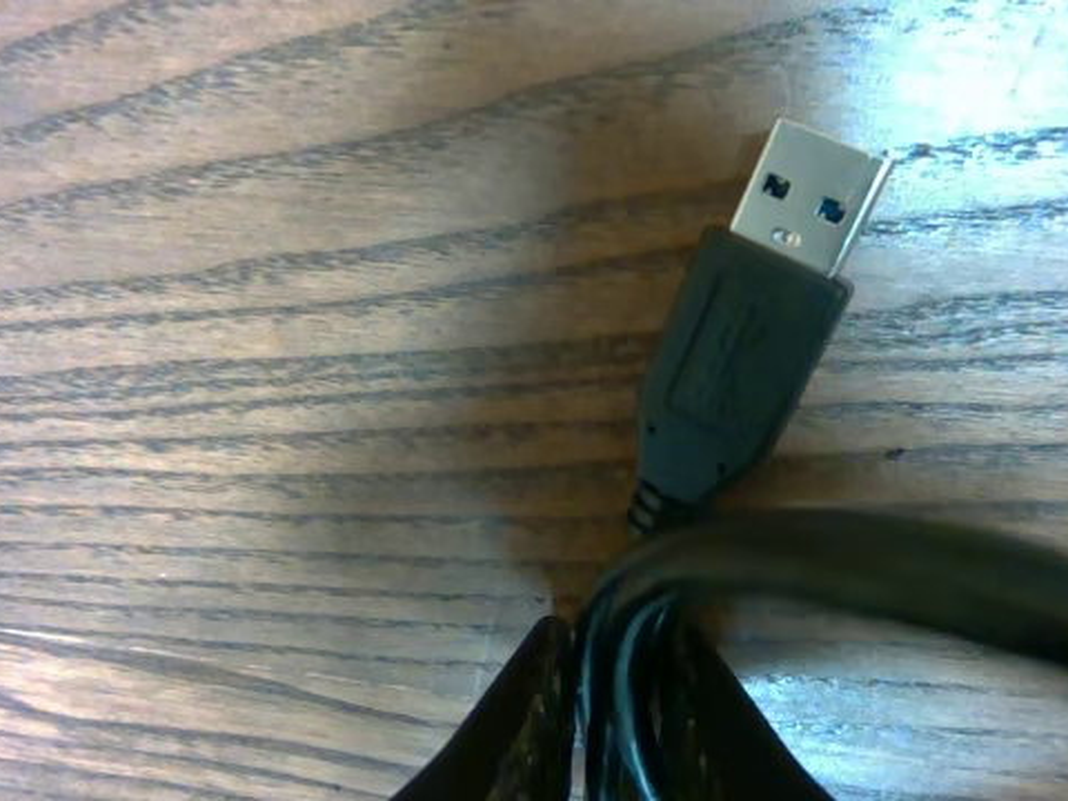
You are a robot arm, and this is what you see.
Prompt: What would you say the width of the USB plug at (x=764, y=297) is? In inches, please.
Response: Something like 0.6 inches.

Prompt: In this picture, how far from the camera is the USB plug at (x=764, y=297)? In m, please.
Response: I'd estimate 0.078 meters.

